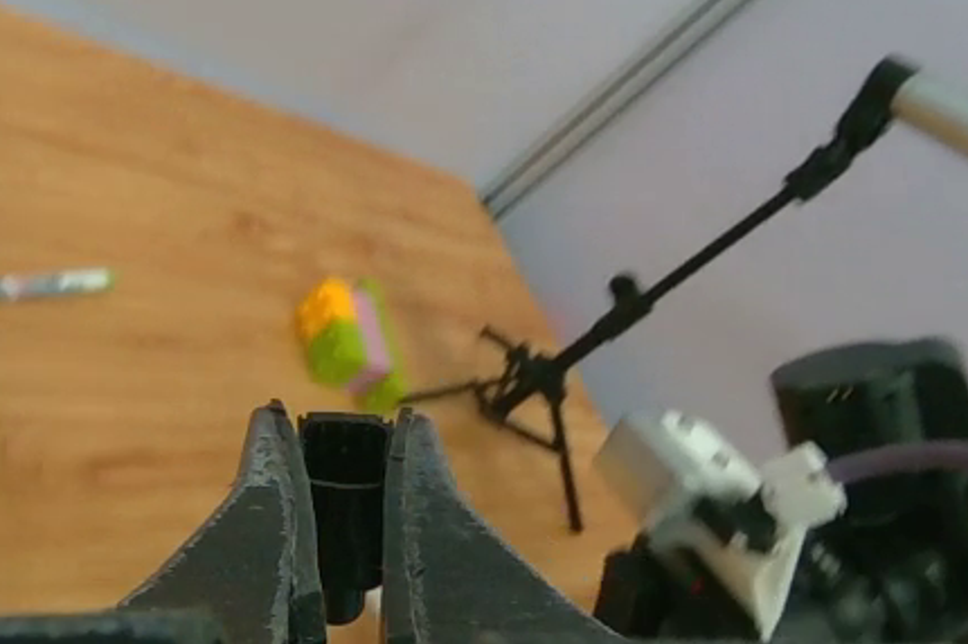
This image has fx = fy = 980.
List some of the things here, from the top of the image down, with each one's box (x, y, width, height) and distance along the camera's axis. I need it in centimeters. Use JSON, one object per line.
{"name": "black tripod", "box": [403, 61, 513, 470], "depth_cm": 70.4}
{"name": "colorful toy block", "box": [297, 279, 110, 133], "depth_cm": 62.3}

